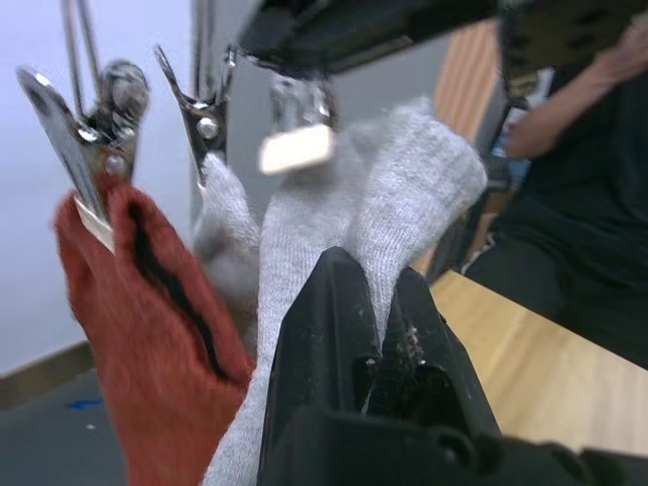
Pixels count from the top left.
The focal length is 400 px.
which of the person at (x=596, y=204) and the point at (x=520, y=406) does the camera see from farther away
person at (x=596, y=204)
